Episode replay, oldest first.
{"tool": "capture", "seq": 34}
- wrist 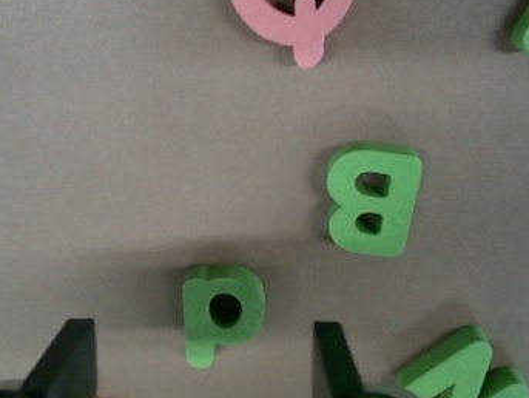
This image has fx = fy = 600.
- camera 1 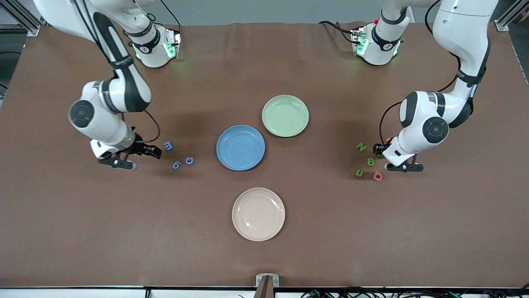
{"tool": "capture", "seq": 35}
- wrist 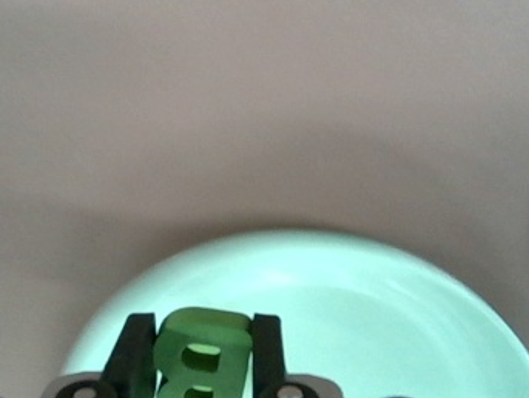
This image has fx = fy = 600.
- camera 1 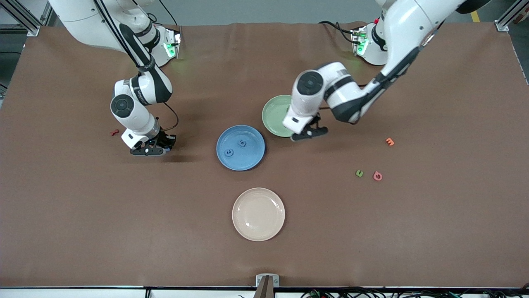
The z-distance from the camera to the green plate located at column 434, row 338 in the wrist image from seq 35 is 0.25 metres.
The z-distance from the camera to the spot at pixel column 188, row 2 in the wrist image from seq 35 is 0.22 metres.
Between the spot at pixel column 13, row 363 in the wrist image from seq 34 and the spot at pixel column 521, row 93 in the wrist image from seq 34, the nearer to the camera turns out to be the spot at pixel column 521, row 93 in the wrist image from seq 34.
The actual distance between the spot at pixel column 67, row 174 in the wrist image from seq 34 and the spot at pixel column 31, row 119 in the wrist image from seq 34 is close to 0.02 metres.
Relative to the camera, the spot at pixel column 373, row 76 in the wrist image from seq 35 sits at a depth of 0.23 metres.
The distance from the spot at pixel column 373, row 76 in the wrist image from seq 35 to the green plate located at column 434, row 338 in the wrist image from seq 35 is 0.11 metres.
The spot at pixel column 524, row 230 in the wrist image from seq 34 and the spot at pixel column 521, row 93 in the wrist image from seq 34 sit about 0.04 metres from each other.
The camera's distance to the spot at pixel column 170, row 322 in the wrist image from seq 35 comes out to 0.15 metres.
